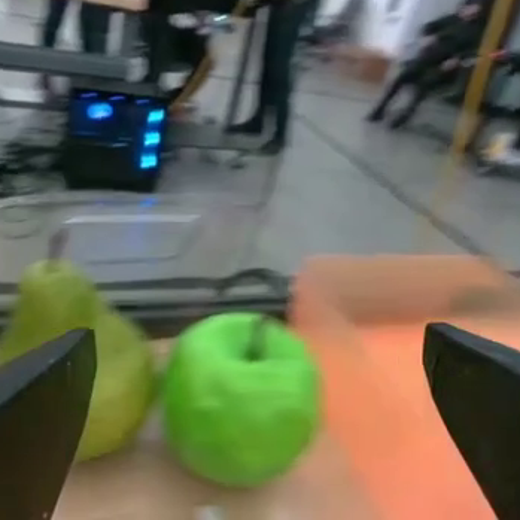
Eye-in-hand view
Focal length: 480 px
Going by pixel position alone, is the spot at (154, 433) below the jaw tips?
Yes.
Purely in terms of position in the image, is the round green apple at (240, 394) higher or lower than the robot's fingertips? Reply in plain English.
The round green apple at (240, 394) is lower in the image.
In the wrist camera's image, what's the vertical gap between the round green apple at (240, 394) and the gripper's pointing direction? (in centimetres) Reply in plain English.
To bring the jaws onto the round green apple at (240, 394) vertically in the wrist view, the gripper should travel 7.1 cm down.
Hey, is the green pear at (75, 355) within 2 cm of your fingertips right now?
no
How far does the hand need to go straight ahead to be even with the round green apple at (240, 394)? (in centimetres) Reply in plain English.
Counting only the direction the gripper points, the round green apple at (240, 394) is ahead of the jaw tips by 7.8 cm.
